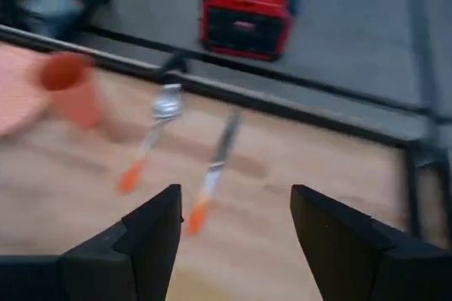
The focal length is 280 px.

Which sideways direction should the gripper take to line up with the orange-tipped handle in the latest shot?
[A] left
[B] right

A

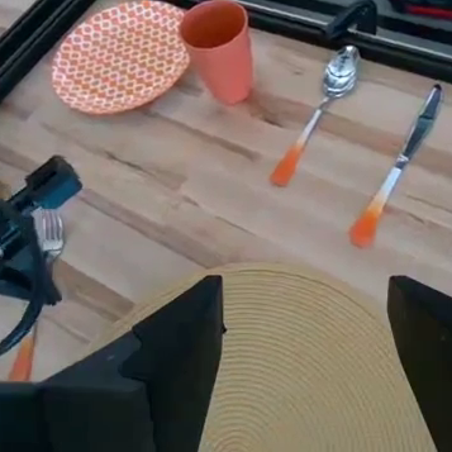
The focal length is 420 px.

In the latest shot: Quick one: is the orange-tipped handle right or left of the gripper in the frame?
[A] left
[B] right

A

